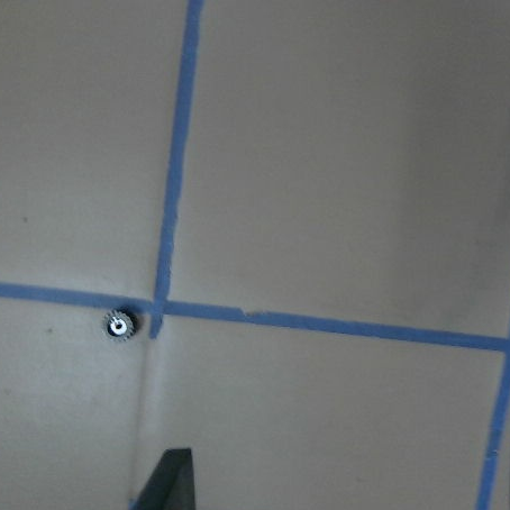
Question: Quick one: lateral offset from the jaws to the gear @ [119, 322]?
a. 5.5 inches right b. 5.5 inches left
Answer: b

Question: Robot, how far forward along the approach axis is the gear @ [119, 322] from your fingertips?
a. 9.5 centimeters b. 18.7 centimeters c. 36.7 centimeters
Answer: b

